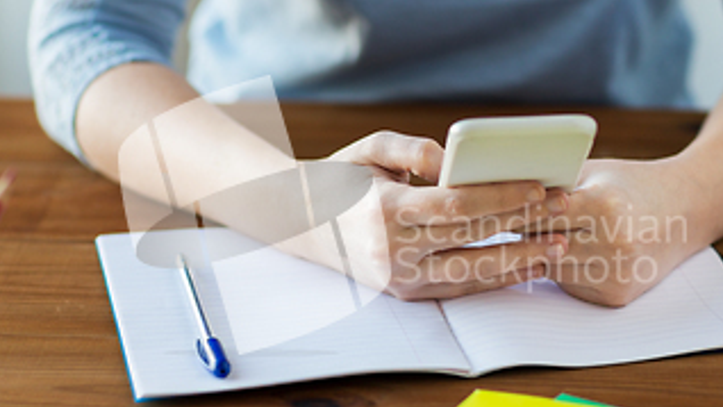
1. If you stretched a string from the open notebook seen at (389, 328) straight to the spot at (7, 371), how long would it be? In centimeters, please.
18.9 cm
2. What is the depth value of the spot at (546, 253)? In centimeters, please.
84.4 cm
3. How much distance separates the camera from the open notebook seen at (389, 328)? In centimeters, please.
79.8 cm
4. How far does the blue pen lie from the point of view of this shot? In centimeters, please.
78.0 cm
